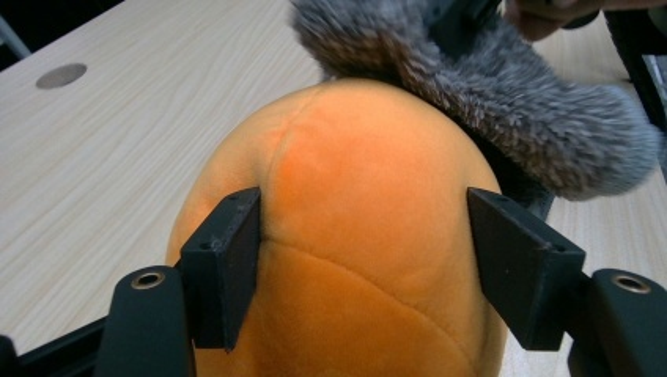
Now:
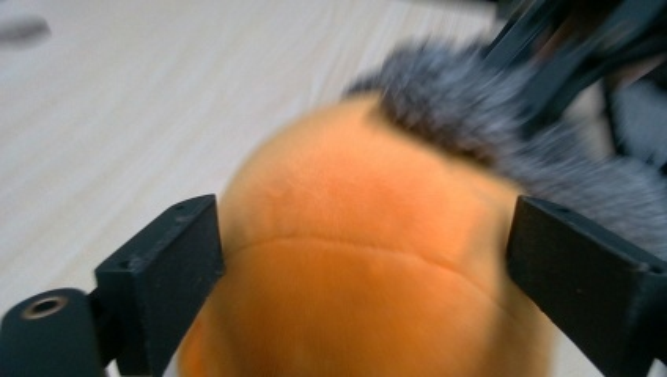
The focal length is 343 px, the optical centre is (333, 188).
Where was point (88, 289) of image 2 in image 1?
hidden
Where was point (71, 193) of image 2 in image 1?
[109, 210]
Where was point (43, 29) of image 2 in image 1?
[82, 70]
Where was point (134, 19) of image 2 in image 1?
[158, 51]
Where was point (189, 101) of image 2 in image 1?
[210, 117]
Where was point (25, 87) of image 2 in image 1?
[69, 122]
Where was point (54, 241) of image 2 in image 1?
[96, 253]
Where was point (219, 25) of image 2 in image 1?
[234, 46]
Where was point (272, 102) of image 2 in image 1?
hidden
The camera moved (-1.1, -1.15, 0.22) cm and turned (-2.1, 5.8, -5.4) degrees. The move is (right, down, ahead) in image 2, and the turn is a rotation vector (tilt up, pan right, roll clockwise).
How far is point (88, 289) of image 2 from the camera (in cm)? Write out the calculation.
Match in image 1: hidden, so can't triangulate
Depth by eye ≈ 17.2 cm
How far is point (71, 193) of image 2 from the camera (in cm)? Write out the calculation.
Match in image 1: (109, 210)
Lens distortion: small
Corrected for the turn = (109, 210) rotated by (2.1, -5.8, 5.4) degrees = (55, 174)
Disparity in y = 174 - 193 = -19 px
Pixels from centre = 174 - 188 = -14 px
Depth = (focal length × move down - pixels from centre × move ahead) / disparity = (343 × (-1.15) - (-14) × 0.22) / (-19) = (-394.45 - (-3.08)) / (-19) = -391.37 / (-19) = 20.6 cm
